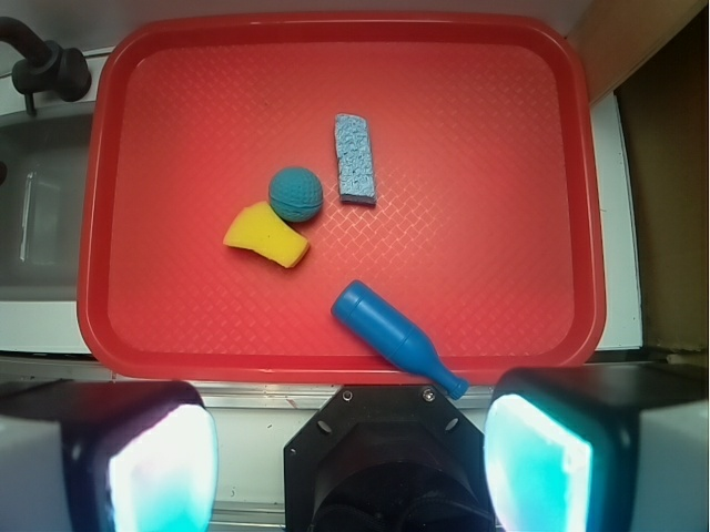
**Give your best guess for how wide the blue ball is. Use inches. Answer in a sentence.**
Side to side, the width of the blue ball is about 1.5 inches.

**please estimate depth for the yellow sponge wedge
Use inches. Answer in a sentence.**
The depth of the yellow sponge wedge is 10.7 inches.

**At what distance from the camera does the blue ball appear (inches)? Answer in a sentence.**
From the look of it, the blue ball is 10.7 inches from the camera.

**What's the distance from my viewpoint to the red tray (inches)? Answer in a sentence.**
In this image, the depth of the red tray is roughly 12.2 inches.

